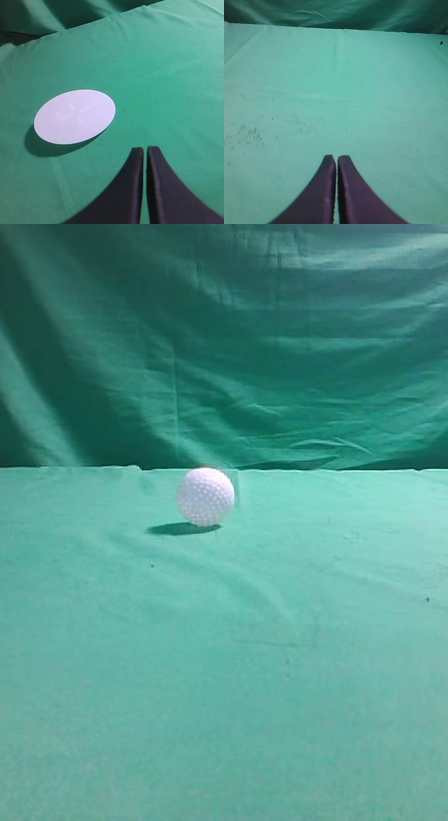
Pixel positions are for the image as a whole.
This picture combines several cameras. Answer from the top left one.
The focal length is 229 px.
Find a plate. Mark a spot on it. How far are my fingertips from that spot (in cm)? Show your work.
Where the fingertips would meet: at (146, 164), depth ≈ 12.0 cm
Plate: at (74, 117), depth ≈ 34.0 cm
Forward = object depth − fingertip depth = 34.0 − 12.0 = 22.0 cm
Right of the fingertips ≈ -10.1 cm
Down from the fingertips ≈ -1.3 cm
Straight-line distance = √(forward² + right² + down²) = √(22.0² + (-10.1)² + (-1.3)²) = 24.2 cm
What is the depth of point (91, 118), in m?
0.335
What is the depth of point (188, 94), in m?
0.341
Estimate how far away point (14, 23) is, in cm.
62.8
